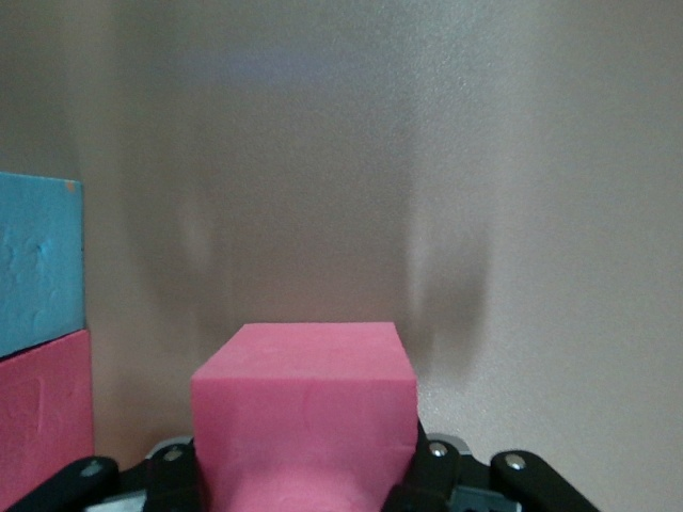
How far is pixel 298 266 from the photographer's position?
0.17m

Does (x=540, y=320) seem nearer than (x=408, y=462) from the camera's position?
No

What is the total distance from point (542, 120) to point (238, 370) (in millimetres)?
138

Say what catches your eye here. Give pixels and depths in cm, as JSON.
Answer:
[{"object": "pink block", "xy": [304, 400], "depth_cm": 10.4}]

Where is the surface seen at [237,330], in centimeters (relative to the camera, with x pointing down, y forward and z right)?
(3.0, 16.9, -4.4)

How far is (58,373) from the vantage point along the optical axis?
0.16 m

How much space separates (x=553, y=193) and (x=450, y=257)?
45 millimetres

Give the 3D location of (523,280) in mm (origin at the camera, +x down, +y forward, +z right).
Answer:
(9, 159, 69)

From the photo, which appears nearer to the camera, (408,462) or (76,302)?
(408,462)

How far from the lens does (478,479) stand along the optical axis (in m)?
0.11

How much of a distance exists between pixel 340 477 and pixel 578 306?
11.2 centimetres

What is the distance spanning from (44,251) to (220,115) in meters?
0.08

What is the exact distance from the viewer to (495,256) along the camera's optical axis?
6.24 inches

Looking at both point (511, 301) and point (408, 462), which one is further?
point (511, 301)

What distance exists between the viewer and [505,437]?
0.541 ft

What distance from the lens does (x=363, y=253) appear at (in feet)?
0.53

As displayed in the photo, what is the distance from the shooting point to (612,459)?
0.533 feet

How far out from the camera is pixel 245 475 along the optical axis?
0.344 ft
